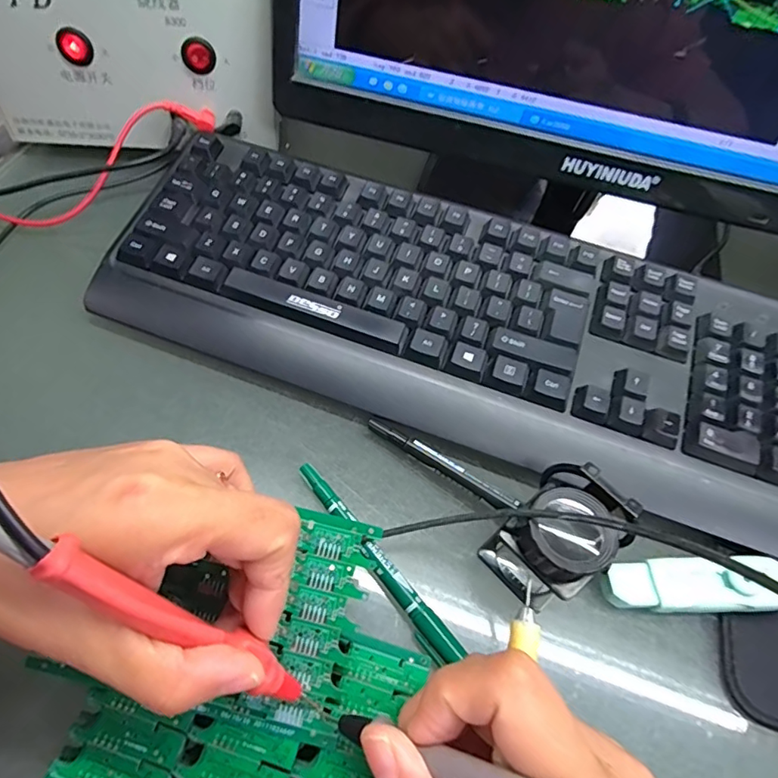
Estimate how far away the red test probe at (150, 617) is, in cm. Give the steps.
Opposite edges: (48, 554), (302, 691)
Physical span ~ 9.3 cm
Apparent span = sqrt((302 - 48)**2 + (691 - 554)**2) = 289 px
Focal length ~ 510 px
Distance from the camera = focal length * physical span / apparent span = 510 * 9.3 / 289 = 16.4 cm
